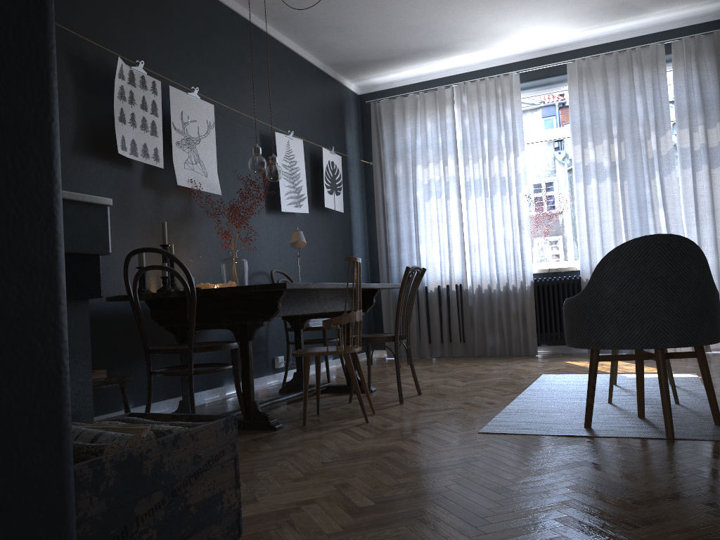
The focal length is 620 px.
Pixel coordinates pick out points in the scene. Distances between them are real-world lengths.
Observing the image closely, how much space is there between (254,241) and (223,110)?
1.02 metres

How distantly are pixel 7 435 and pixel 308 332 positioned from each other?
15.1 feet

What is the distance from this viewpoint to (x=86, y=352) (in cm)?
184

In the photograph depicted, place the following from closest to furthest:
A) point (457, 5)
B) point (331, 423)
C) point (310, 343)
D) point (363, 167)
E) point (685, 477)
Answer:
point (685, 477)
point (331, 423)
point (310, 343)
point (457, 5)
point (363, 167)

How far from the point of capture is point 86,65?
138 inches

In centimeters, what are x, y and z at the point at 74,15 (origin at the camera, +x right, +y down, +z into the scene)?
(-158, -146, 344)

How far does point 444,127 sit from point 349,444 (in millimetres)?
4440

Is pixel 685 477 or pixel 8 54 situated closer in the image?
pixel 8 54

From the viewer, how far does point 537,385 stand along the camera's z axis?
405cm

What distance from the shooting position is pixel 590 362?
273 centimetres

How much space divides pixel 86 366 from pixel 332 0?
398 cm

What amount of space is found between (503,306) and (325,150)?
90.3 inches

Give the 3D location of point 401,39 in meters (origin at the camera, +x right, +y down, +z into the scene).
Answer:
(0.38, -2.21, 5.71)

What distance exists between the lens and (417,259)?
257 inches

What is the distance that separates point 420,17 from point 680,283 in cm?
368

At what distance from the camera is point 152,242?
388 cm

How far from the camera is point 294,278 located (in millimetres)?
5443

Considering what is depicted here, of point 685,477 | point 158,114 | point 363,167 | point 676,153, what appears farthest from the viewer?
point 363,167

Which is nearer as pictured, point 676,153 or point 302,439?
point 302,439

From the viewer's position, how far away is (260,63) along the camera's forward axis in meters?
5.17

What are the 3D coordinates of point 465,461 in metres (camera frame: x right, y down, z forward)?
(0.39, 0.67, 2.30)

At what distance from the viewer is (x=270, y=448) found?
2.70 m

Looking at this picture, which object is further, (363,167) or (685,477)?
(363,167)
